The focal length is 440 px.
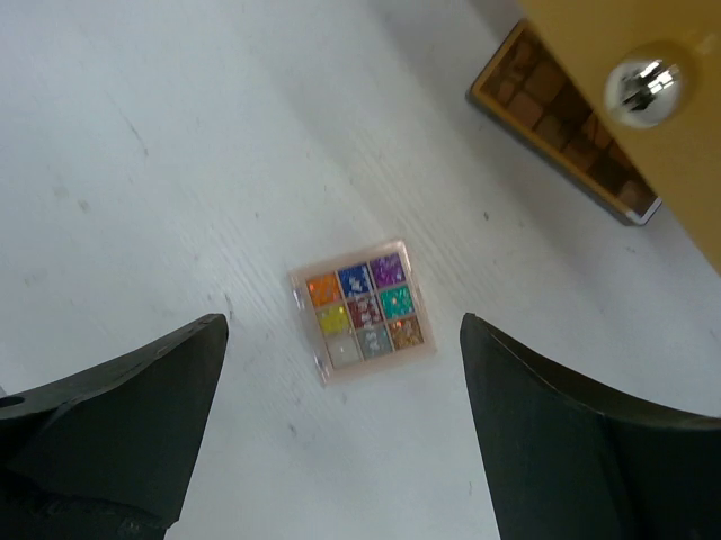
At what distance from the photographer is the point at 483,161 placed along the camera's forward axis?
0.26 m

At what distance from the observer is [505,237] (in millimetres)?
263

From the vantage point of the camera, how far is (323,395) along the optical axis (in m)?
0.27

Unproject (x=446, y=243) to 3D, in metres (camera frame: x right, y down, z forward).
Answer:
(0.051, -0.020, 0.262)

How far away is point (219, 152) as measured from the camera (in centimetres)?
25.3

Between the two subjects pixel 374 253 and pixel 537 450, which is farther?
pixel 374 253

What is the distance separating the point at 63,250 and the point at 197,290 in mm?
81

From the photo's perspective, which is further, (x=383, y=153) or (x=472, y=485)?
(x=472, y=485)

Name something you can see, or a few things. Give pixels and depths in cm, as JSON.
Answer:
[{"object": "multicoloured palette", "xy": [363, 312], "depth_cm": 26.2}]

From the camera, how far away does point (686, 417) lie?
0.07 m

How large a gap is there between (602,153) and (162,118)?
0.833 ft

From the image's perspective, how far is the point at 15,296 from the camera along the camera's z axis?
258 millimetres

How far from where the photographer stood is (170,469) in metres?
0.11

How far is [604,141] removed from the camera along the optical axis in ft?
0.83

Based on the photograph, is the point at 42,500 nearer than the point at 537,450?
Yes

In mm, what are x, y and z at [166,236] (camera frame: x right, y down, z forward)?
(-114, -23, 257)

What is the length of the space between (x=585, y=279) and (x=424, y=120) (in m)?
0.14

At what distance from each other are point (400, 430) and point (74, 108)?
26.9cm
